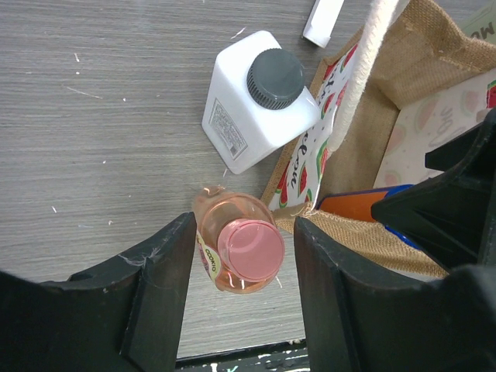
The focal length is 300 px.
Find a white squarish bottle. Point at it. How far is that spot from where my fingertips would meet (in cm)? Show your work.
Where the fingertips would meet: pixel (243, 221), depth ≈ 14.9 cm
White squarish bottle: pixel (260, 106), depth ≈ 19.5 cm
Forward = object depth - fingertip depth = 19.5 - 14.9 = 4.6 cm
Right of the fingertips ≈ 1.0 cm
Down from the fingertips ≈ -6.9 cm
Straight-line distance = sqrt(forward^2 + right^2 + down^2) = sqrt(4.6^2 + 1.0^2 + (-6.9)^2) = 8.4 cm
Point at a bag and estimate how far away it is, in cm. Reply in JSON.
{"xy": [426, 56], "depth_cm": 28.4}
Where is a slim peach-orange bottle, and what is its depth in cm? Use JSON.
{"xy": [240, 242], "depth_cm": 15.4}
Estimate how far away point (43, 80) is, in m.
0.32
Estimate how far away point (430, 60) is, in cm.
28.5
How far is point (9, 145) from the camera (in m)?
0.31
